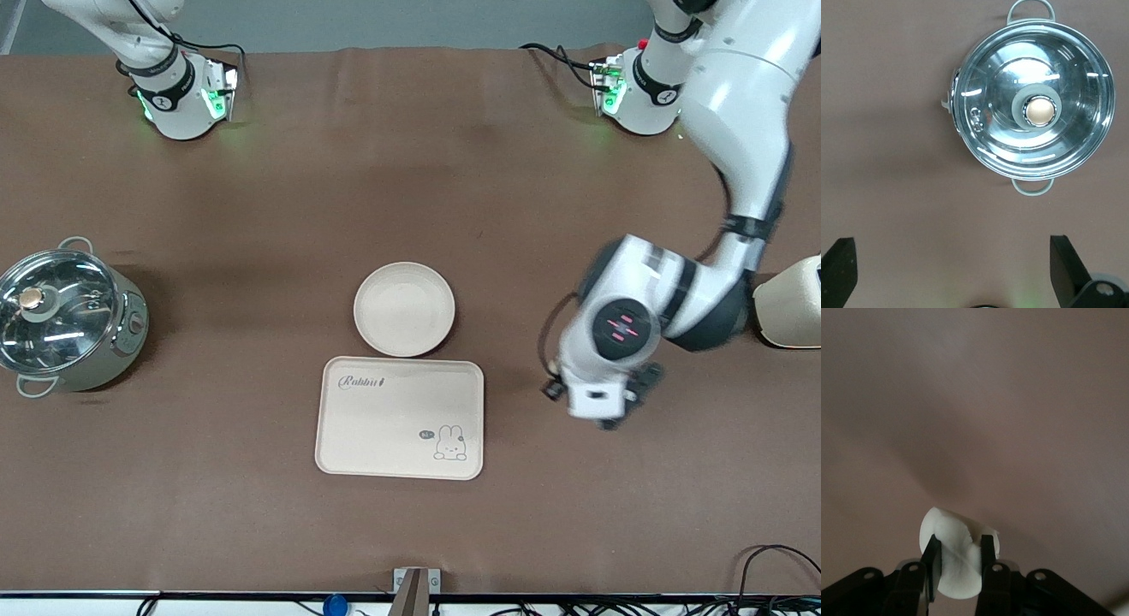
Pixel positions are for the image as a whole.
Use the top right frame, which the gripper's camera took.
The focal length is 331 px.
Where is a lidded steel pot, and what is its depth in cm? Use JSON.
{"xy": [1035, 107], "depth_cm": 44.7}
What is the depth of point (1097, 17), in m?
0.588
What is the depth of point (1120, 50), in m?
0.600
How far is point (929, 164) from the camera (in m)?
0.651
